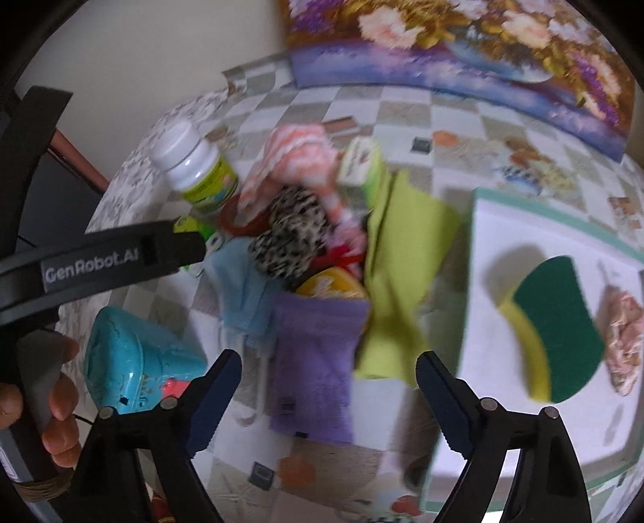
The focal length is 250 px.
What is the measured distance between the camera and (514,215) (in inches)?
6.36

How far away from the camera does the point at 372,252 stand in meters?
0.165

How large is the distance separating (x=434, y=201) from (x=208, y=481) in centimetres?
32.8

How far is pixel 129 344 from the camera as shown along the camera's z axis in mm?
117

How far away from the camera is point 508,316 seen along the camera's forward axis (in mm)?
141

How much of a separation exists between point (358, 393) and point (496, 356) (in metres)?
0.104

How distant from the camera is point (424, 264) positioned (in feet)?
0.578

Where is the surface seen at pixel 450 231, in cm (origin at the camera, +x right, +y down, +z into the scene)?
(10.1, -4.2, 18.1)

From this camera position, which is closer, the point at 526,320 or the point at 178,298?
the point at 526,320

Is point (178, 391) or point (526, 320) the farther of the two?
point (178, 391)

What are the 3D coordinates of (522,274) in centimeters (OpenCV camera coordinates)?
(15.7, -0.7, 15.3)

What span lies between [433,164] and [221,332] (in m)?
0.253

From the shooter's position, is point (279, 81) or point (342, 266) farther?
point (279, 81)

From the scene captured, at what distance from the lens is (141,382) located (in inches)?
4.55

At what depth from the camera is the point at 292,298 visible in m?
0.158

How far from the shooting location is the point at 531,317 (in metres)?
0.118

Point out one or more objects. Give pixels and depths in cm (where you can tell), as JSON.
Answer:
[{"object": "lime-green cloth", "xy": [398, 277], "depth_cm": 15.2}, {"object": "green-and-yellow sponge", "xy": [555, 329]}, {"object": "purple cloth", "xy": [317, 357], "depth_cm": 14.9}, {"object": "white tray", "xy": [475, 281]}, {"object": "pink floral scrunchie", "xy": [623, 342]}]

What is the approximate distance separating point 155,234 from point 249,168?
0.230 meters
